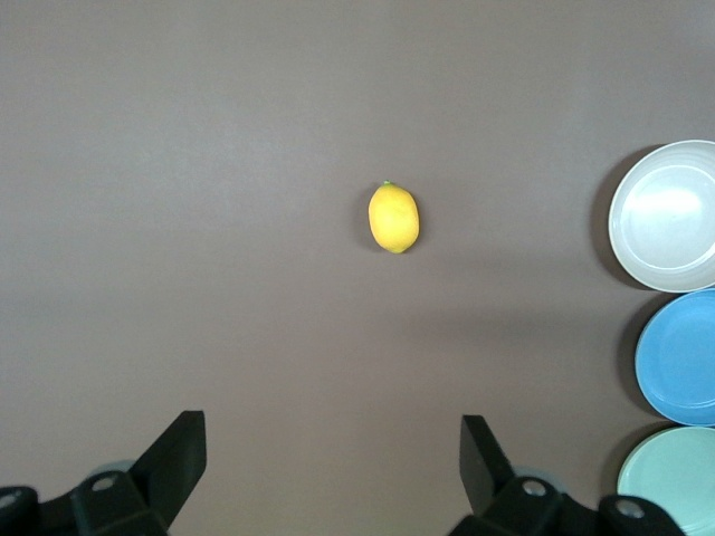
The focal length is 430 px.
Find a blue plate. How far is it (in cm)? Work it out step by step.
Pixel: (676, 345)
Endpoints: (675, 299), (675, 421)
Size in the image = 421 − 299 = 122 px
True size ≈ 17.6 cm
Depth = focal length × true size ÷ size in the image = 430 × 17.6 ÷ 122 = 62.0 cm
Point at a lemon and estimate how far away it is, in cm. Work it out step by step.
Pixel: (393, 214)
Endpoints: (393, 184), (393, 252)
Size in the image = 252 − 184 = 68 px
True size ≈ 8.6 cm
Depth = focal length × true size ÷ size in the image = 430 × 8.6 ÷ 68 = 54.4 cm
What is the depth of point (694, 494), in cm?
62.8
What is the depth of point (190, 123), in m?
0.575
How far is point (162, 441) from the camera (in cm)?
12.9
